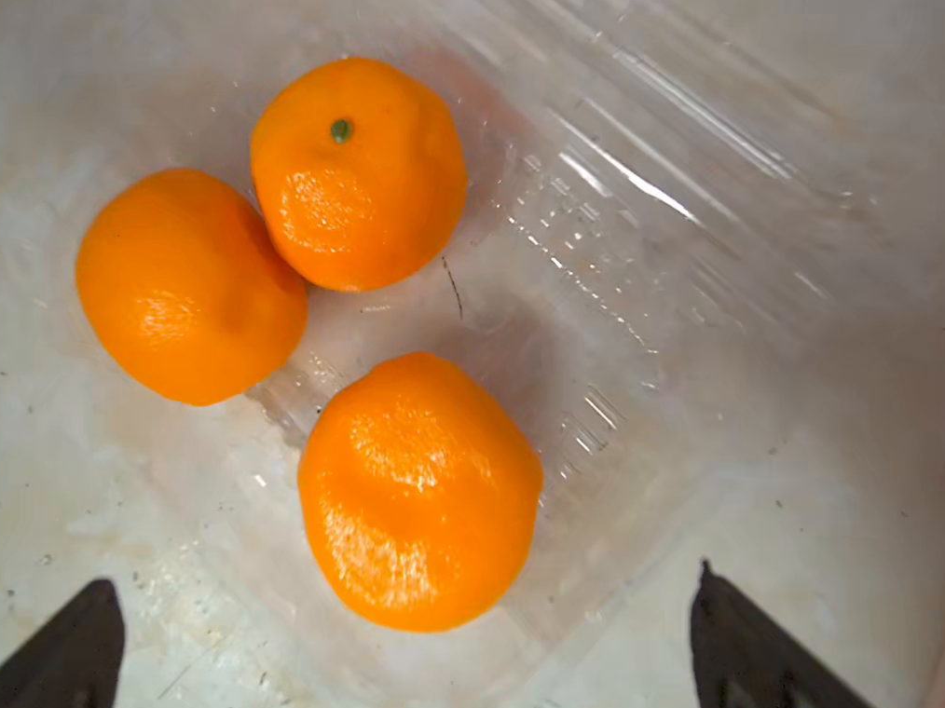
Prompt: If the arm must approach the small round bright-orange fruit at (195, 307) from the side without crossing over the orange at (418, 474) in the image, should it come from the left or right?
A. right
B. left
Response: B

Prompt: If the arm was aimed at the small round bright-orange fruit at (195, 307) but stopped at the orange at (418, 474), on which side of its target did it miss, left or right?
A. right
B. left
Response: A

